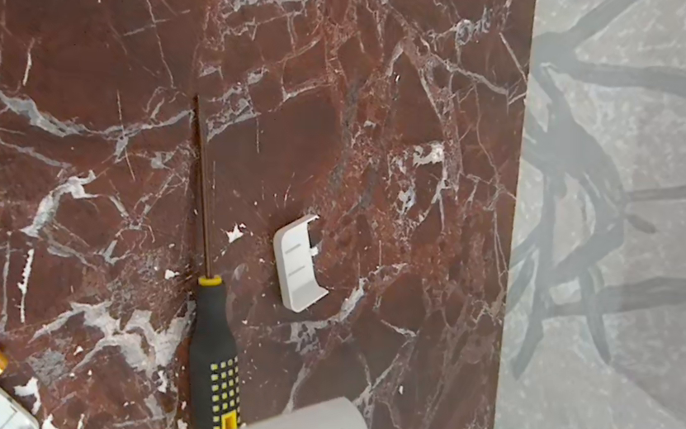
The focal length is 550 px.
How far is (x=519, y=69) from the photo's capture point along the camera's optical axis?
0.62 m

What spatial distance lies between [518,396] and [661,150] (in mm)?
303

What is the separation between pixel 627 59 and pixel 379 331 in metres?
0.40

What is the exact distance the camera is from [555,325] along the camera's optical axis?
26.92 inches

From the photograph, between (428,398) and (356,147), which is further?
(428,398)

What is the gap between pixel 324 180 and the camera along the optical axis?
399mm

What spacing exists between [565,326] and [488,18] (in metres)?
0.34

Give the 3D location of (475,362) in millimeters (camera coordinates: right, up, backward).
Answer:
(133, -144, -613)

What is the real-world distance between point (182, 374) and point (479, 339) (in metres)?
0.38

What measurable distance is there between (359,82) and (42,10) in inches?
9.23

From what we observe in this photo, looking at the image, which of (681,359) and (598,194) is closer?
(681,359)

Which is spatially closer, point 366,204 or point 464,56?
point 366,204

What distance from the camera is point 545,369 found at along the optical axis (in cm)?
69.2

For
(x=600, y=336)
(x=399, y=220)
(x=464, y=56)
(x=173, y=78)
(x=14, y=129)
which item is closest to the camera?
(x=14, y=129)

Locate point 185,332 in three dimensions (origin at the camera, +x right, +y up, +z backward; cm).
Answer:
(-9.4, -6.4, -31.7)

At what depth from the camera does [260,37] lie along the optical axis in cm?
33.9

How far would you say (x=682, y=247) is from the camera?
0.61 meters

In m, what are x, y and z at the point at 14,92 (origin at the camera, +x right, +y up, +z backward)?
(-0.147, 0.051, -0.229)

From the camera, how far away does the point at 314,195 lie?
15.48 inches

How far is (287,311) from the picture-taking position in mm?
383

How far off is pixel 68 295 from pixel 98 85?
9.8 cm

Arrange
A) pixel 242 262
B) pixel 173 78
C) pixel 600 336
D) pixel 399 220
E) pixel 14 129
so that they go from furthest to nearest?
pixel 600 336 → pixel 399 220 → pixel 242 262 → pixel 173 78 → pixel 14 129

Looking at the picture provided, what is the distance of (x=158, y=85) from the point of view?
0.938ft
